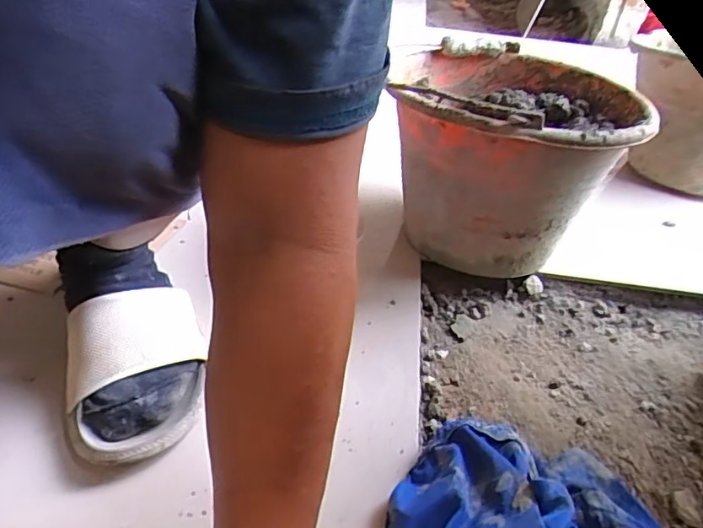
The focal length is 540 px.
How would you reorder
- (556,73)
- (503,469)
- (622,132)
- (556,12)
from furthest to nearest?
(556,12), (556,73), (622,132), (503,469)

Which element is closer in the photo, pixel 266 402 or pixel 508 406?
pixel 266 402

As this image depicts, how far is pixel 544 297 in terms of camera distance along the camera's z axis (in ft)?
2.139

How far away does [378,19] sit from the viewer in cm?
22.4

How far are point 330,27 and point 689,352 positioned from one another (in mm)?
596

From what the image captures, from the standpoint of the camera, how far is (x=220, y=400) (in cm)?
27.7

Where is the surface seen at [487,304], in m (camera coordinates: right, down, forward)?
(0.161, 0.048, 0.643)

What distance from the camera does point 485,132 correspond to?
495 millimetres

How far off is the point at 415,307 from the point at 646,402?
0.245 meters

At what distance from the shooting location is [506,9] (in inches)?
79.51

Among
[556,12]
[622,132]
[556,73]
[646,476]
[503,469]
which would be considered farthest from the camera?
[556,12]

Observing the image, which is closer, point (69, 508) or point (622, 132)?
point (69, 508)

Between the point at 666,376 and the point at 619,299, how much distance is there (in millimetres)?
112

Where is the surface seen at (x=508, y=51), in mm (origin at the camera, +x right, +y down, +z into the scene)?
(198, -269, 686)

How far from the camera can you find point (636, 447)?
0.487 meters

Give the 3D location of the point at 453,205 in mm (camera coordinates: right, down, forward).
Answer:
(108, -63, 580)

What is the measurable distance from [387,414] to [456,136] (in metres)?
0.274

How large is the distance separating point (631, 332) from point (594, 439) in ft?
0.680

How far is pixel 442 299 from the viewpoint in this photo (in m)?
0.639

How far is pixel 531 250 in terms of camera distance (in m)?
0.605

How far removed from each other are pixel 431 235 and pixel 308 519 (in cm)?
39.5

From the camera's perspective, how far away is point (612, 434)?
49.5cm
